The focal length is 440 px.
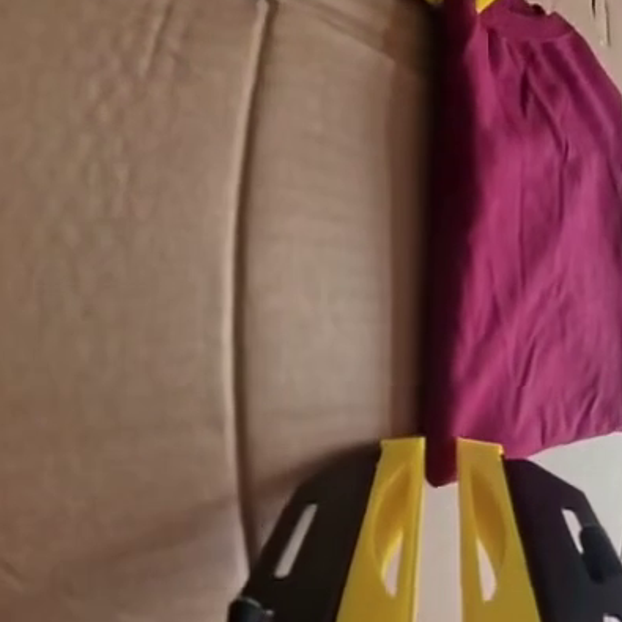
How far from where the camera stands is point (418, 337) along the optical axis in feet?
0.675

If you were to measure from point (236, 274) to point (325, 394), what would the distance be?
5.7 cm

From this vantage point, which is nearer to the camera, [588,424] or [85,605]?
[85,605]

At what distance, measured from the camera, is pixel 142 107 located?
145 millimetres

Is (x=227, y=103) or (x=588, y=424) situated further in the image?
(x=588, y=424)

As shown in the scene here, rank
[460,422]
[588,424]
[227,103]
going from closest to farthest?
[227,103] < [460,422] < [588,424]

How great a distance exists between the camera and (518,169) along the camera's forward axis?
22.8 centimetres

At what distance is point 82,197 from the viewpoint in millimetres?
134

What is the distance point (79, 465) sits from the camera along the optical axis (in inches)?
5.01

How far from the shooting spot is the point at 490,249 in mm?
210

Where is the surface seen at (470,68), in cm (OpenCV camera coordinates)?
(7.0, -12.8, 21.0)

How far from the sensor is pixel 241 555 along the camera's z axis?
5.97 inches

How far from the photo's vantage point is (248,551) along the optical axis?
0.153m

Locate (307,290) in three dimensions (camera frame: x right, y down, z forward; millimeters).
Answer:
(-1, -8, 175)

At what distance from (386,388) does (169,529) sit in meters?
0.107

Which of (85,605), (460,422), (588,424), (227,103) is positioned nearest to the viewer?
(85,605)

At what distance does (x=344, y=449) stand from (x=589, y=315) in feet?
0.707

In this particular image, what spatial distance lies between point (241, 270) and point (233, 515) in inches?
3.41

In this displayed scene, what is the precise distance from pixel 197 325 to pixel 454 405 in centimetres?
12.1

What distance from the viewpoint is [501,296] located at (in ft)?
0.713

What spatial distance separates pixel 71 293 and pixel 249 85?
9.6 centimetres

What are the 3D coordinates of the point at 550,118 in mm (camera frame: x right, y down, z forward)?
(144, -136, 261)

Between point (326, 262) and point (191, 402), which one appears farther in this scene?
point (326, 262)
